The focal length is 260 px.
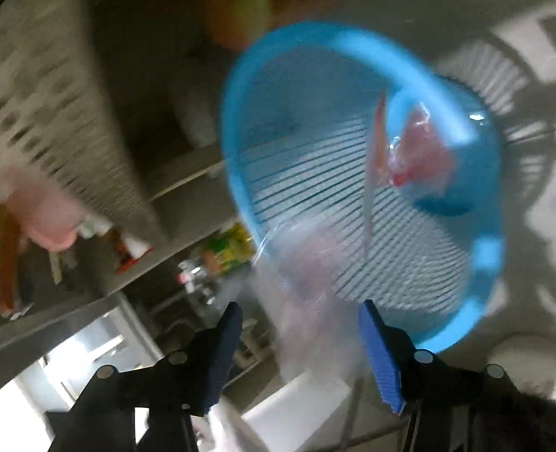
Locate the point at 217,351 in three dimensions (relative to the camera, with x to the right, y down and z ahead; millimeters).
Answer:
(-23, 45, 83)

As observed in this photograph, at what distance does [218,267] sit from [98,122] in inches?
33.65

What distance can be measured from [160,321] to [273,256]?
50.72 inches

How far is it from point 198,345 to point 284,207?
17.6 centimetres

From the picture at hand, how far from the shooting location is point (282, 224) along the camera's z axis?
9.60 inches

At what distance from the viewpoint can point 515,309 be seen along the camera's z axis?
19.3cm

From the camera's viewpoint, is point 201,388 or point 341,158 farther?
point 341,158

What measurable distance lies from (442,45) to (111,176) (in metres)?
0.290

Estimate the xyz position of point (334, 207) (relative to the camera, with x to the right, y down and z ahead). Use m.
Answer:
(0.055, -0.019, 0.247)

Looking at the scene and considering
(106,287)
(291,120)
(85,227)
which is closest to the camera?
(291,120)

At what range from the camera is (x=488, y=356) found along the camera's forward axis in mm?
245

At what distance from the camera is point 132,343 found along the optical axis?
0.997m

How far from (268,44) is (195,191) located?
0.867m

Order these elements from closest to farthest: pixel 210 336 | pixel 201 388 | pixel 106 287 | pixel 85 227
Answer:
pixel 201 388 < pixel 210 336 < pixel 85 227 < pixel 106 287

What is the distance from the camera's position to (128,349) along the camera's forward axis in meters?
1.545

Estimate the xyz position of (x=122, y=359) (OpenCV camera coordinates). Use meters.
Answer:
(-1.236, 0.984, 1.510)

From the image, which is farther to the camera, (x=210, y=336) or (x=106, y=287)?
(x=106, y=287)

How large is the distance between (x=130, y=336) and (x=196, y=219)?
676mm

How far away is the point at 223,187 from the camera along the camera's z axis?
0.993 meters

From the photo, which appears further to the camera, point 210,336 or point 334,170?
point 334,170

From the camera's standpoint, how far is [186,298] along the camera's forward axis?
4.515ft

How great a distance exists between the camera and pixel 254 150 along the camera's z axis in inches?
9.04

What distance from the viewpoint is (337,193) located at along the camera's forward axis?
0.248 metres
